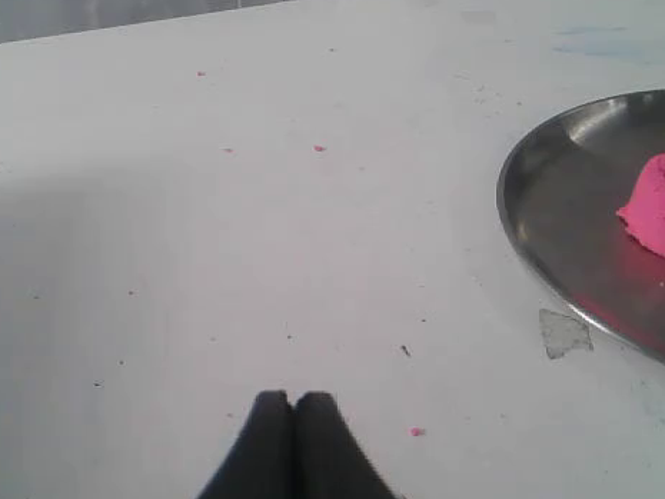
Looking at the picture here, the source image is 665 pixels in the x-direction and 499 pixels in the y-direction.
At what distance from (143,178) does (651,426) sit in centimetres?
32.5

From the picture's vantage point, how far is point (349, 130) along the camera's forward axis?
49.2 centimetres

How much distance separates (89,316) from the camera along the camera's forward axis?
358mm

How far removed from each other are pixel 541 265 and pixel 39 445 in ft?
0.83

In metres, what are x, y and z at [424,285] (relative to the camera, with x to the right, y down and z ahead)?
(0.047, 0.018, 0.364)

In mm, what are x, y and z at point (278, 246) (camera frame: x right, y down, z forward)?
(-31, -2, 395)

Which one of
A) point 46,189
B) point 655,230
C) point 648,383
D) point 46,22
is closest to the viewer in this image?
point 648,383

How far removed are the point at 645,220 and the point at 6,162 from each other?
1.343ft

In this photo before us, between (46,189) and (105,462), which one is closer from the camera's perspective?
(105,462)

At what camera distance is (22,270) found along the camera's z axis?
15.40 inches

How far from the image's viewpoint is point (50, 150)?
1.638 ft

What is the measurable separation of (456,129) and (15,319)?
11.94 inches

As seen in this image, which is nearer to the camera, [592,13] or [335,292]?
[335,292]

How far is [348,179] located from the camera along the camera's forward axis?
44.4cm

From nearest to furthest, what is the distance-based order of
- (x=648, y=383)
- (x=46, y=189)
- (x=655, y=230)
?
(x=648, y=383) → (x=655, y=230) → (x=46, y=189)

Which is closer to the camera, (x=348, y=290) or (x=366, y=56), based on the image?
(x=348, y=290)

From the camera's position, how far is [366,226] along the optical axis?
40.4 centimetres

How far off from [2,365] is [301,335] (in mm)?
146

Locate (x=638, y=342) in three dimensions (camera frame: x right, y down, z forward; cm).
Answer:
(13.0, 4.0, 31.2)

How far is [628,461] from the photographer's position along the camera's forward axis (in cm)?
28.1

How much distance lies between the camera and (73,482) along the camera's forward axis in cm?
28.2

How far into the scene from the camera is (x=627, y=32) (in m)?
0.60

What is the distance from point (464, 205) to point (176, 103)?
0.831ft
